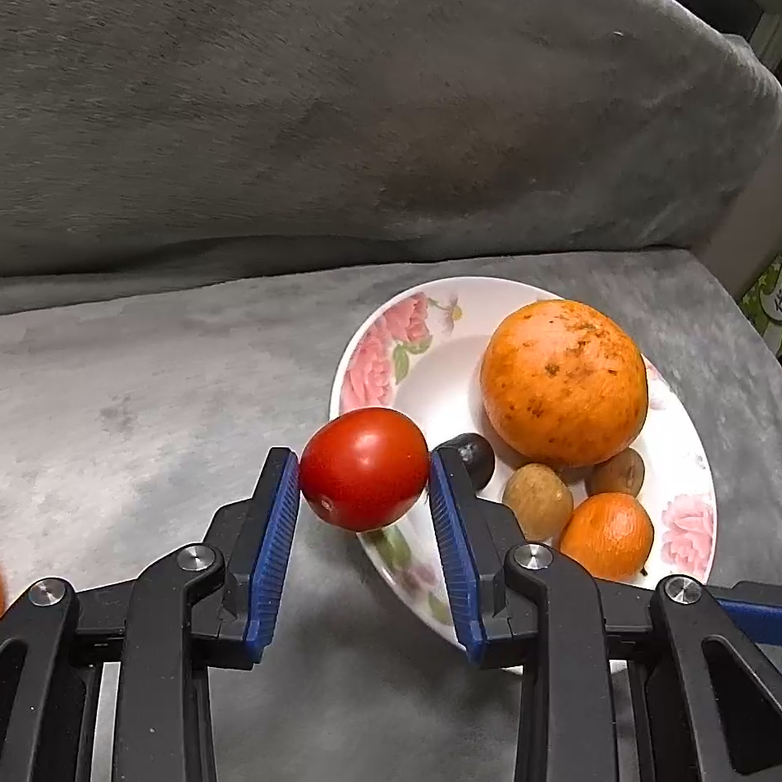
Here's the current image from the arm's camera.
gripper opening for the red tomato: 32mm
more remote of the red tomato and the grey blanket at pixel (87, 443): the grey blanket
